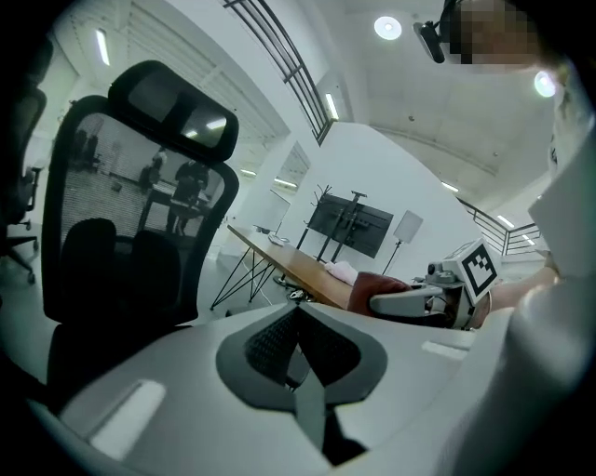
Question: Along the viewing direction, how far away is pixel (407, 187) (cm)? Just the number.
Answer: 195.2

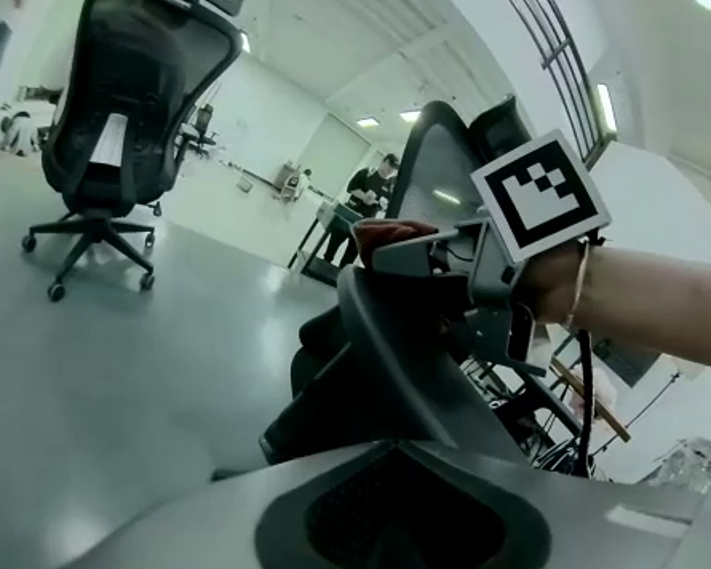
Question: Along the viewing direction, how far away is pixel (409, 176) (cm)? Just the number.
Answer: 42.7

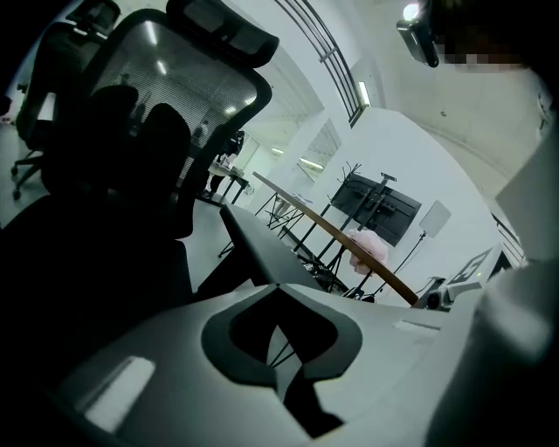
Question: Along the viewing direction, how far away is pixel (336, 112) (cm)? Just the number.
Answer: 189.3

